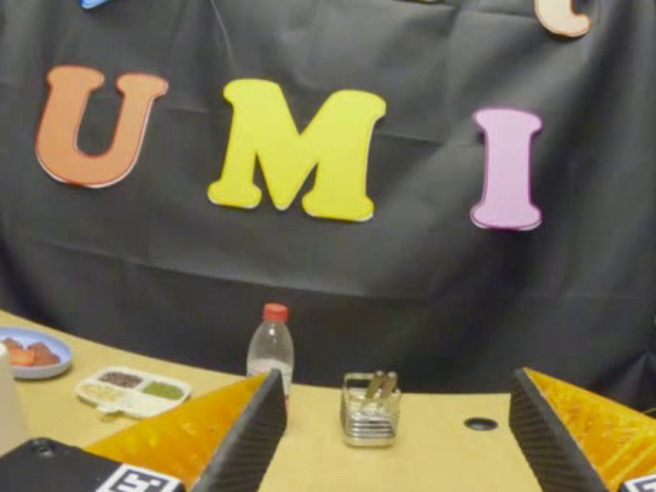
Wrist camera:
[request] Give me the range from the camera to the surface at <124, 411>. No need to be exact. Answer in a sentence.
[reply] Along the camera's viewing axis, the surface at <124, 411> is 61 centimeters out.
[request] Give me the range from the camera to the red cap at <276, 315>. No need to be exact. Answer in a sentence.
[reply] Along the camera's viewing axis, the red cap at <276, 315> is 62 centimeters out.
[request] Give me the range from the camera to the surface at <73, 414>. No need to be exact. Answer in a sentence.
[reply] Along the camera's viewing axis, the surface at <73, 414> is 57 centimeters out.
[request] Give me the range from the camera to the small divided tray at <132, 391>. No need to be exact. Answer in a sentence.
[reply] Along the camera's viewing axis, the small divided tray at <132, 391> is 69 centimeters out.
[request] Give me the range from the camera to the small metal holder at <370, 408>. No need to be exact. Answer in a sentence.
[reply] Along the camera's viewing axis, the small metal holder at <370, 408> is 63 centimeters out.
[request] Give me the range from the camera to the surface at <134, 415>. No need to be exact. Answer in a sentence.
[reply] Along the camera's viewing axis, the surface at <134, 415> is 61 centimeters out.
